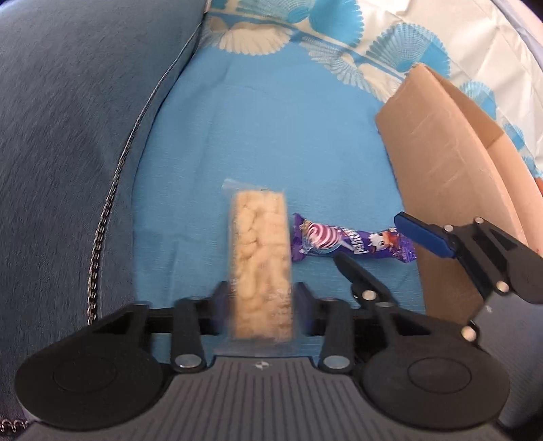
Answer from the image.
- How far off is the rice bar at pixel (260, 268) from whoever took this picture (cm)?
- 14.0 cm
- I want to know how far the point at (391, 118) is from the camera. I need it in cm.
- 31.6 cm
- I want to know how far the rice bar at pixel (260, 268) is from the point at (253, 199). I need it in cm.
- 4.6 cm
